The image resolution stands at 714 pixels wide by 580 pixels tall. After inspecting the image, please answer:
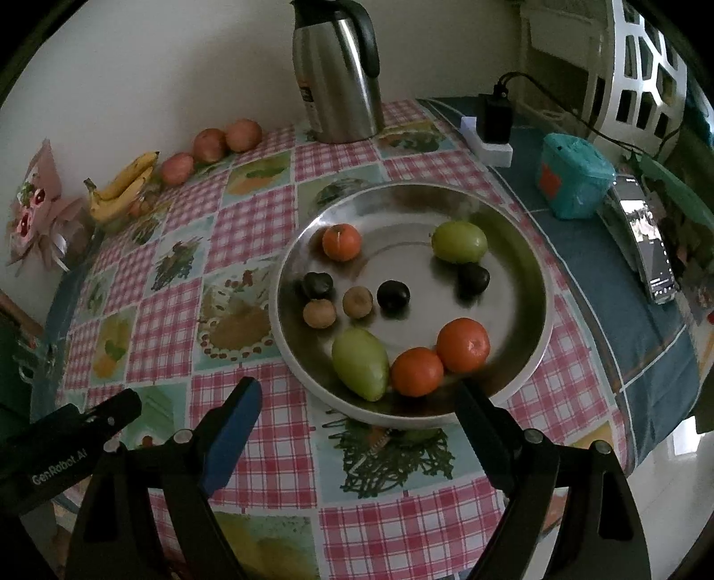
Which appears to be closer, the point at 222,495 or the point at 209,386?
the point at 222,495

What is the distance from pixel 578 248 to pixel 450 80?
0.47 m

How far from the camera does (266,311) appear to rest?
252mm

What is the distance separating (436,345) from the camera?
0.19 meters

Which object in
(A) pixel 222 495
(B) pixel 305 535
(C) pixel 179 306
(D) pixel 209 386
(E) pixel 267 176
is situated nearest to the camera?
(B) pixel 305 535

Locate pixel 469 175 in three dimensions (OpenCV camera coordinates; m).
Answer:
(0.145, -0.167, 0.298)

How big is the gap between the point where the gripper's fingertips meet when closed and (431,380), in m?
0.06

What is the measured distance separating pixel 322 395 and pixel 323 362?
38mm

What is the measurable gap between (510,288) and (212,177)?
50.0 centimetres

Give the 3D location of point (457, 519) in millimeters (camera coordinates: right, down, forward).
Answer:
(68, 142, 132)

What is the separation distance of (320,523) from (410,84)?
2.251 ft

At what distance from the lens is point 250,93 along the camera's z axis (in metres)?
0.39

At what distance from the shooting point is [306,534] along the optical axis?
14.0 centimetres

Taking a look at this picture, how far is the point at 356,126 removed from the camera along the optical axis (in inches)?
14.27

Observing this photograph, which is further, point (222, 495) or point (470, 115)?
point (470, 115)

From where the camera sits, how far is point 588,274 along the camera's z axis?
0.21 metres

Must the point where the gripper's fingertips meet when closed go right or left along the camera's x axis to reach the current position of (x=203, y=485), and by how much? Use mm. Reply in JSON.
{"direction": "left", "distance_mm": 41}

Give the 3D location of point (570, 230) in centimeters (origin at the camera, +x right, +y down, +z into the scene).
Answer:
(25.0, -8.8, 23.7)

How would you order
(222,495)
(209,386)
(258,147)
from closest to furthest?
(222,495) < (209,386) < (258,147)

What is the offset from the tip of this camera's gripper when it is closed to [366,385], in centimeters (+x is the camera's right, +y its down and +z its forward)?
(0.6, 1.5, 4.4)

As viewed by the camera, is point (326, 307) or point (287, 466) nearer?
point (287, 466)

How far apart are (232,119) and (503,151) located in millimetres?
512

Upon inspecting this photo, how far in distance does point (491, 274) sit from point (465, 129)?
0.27 meters

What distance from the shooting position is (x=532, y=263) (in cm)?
19.6

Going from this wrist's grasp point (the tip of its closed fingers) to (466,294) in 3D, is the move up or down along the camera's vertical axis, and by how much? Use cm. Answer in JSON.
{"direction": "up", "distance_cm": 4.7}

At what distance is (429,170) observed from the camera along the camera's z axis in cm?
31.3

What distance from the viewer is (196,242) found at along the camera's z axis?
33.0cm
